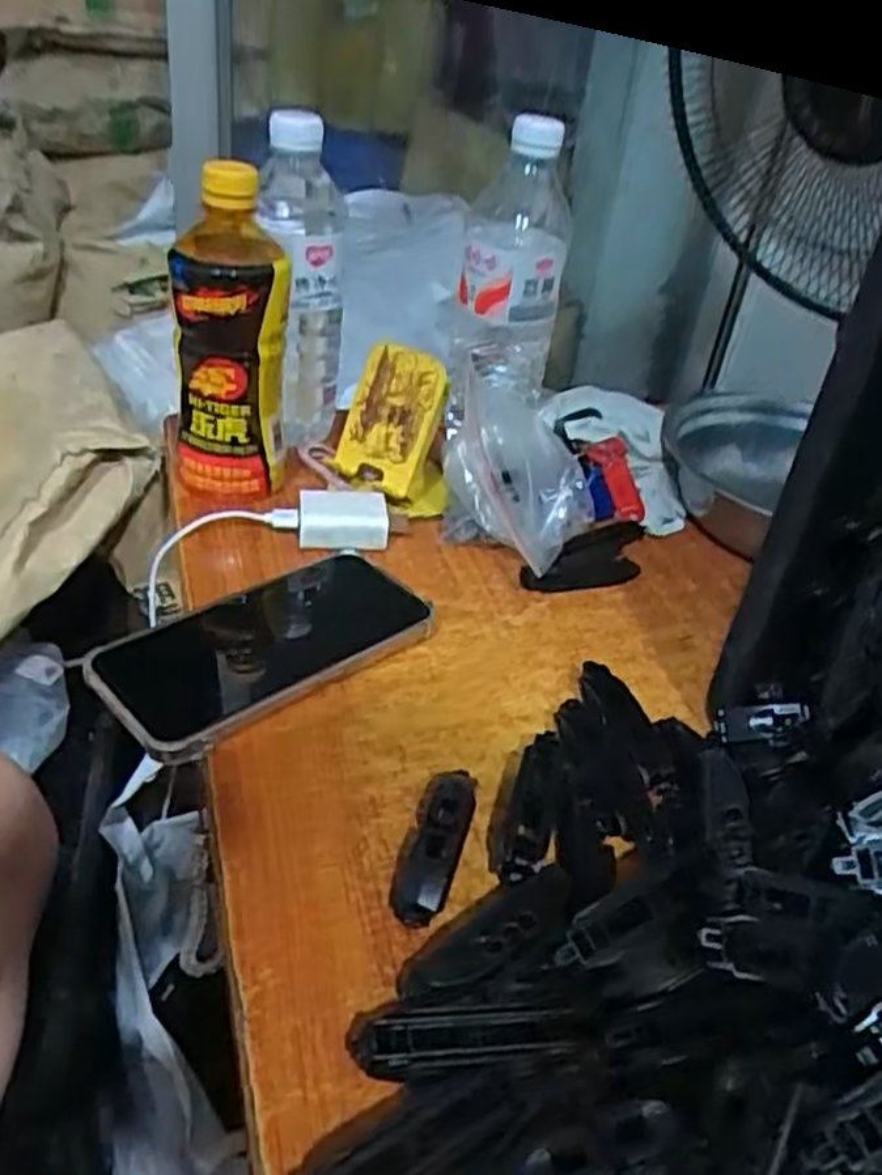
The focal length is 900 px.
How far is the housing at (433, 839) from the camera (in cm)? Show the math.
Edge pixels: (458, 770), (407, 927)
True size ~ 6.8 cm
Apparent size = sqrt((458 - 407)**2 + (927 - 770)**2) = 165 px
Distance = focal length * true size / apparent size = 900 * 6.8 / 165 = 37.1 cm
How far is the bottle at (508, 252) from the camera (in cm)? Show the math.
Edge pixels: (543, 116), (500, 347)
True size ~ 15.8 cm
Apparent size = sqrt((543 - 500)**2 + (347 - 116)**2) = 235 px
Distance = focal length * true size / apparent size = 900 * 15.8 / 235 = 60.5 cm
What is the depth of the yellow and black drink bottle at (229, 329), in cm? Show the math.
Edge pixels: (229, 159), (229, 498)
True size ~ 20.6 cm
Apparent size = 498 - 159 = 339 px
Distance = focal length * true size / apparent size = 900 * 20.6 / 339 = 54.7 cm
